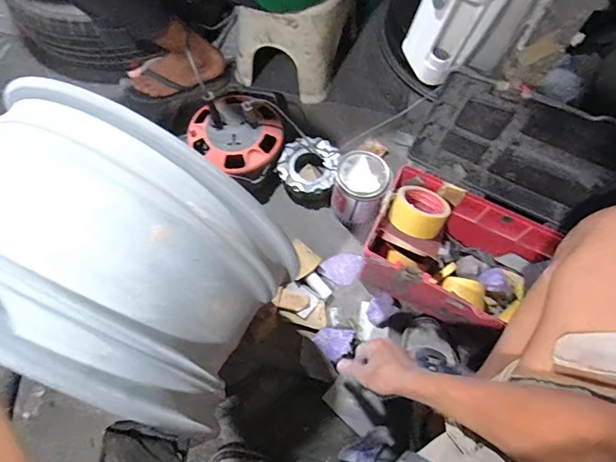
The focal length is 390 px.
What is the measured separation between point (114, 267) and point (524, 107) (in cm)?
55.1

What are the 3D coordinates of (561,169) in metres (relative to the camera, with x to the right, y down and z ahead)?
(0.383, -0.093, 0.603)

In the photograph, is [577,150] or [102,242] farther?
[577,150]

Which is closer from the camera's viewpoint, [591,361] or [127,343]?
[127,343]

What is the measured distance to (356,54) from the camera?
0.982 m

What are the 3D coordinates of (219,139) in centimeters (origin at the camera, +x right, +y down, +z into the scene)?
(-18.3, -18.7, 78.4)

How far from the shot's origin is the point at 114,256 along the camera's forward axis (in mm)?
361

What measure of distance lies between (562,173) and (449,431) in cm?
41.5

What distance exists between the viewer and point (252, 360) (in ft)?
2.218

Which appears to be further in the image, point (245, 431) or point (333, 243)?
point (333, 243)

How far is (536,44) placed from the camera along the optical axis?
19.67 inches

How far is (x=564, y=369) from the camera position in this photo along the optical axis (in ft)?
1.379

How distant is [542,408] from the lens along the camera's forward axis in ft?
1.217

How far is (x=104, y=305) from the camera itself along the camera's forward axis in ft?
1.142

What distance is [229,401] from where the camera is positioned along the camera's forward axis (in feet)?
2.142

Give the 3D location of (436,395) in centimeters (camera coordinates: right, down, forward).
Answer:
(15.8, 20.5, 48.7)

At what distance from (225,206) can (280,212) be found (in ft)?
1.357

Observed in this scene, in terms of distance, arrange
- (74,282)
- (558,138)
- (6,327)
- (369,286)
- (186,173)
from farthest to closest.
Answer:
1. (369,286)
2. (558,138)
3. (186,173)
4. (74,282)
5. (6,327)

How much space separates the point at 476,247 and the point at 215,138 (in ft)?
1.868

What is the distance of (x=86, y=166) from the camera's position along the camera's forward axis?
1.209ft

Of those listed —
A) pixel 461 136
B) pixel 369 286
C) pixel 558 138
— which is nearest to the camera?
pixel 558 138

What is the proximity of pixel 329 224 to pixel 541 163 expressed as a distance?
0.390m

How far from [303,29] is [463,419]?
2.372 ft
